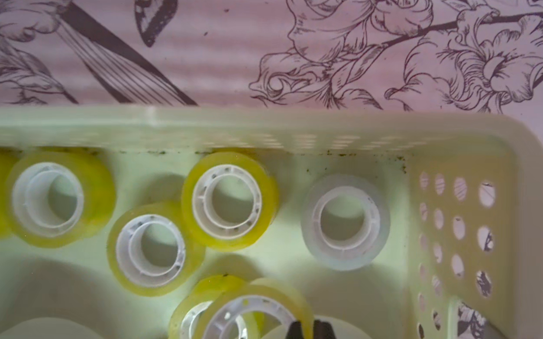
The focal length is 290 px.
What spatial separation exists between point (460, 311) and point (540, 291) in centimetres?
9.7

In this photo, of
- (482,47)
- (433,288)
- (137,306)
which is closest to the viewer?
(433,288)

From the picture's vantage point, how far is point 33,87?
191 mm

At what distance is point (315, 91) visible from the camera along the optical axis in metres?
0.168

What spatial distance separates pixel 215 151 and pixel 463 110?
0.145 metres

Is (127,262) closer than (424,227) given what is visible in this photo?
No

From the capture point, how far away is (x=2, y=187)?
177 mm

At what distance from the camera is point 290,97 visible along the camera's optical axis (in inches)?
6.69

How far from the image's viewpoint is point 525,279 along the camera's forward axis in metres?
0.080

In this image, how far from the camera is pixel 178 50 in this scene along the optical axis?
178 millimetres

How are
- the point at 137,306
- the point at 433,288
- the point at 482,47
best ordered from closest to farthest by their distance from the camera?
the point at 433,288 → the point at 482,47 → the point at 137,306

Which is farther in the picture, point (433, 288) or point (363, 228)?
point (363, 228)

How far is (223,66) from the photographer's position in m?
0.174

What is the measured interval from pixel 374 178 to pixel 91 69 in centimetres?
17.3

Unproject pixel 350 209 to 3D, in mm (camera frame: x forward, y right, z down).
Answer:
(166, 47, 21)

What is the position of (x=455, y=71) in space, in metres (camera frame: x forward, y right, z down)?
(0.156, 0.106, -0.053)

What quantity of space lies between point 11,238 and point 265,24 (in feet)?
0.619

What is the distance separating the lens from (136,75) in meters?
0.182

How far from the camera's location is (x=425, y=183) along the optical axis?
0.143 meters

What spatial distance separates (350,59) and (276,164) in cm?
7.1

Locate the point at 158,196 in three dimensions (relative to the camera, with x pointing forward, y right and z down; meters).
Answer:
(0.182, -0.064, 0.015)
